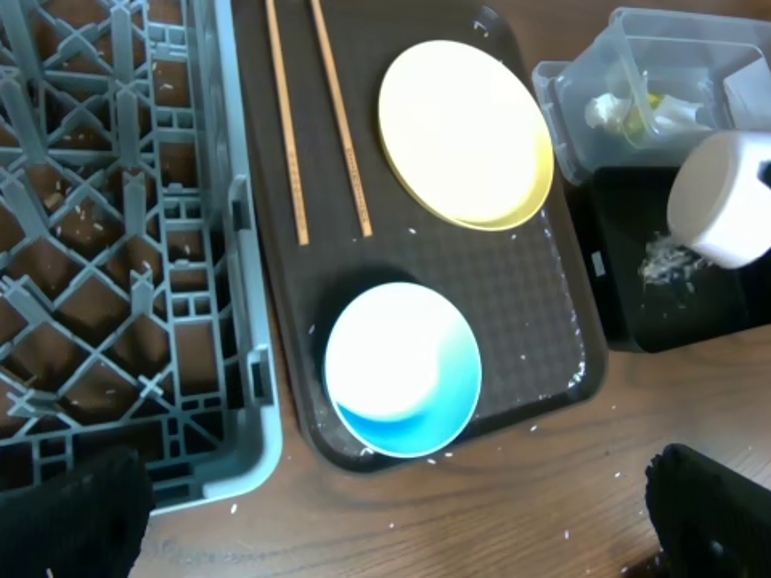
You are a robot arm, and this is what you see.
Q: Does the grey rack at (119, 283) lie closer than 610 millimeters to the tips of the claw? Write 1 for yes and 0 for no.
A: 1
Q: Along the approach direction, how far is the yellow plate at (465, 134) past the fingertips? [mm]
A: About 432 millimeters
Q: does the tool need to go right to center on the yellow plate at (465, 134)
Write 1 for yes and 0 for no.
A: 1
Q: Compute the lateral displacement of the bowl at (400, 354) from the center of the fingertips. [mm]
A: Right: 6 millimeters
Q: After going 210 millimeters forward, am I still short of the bowl at (400, 354)? Write 1 for yes and 0 for no.
A: 1
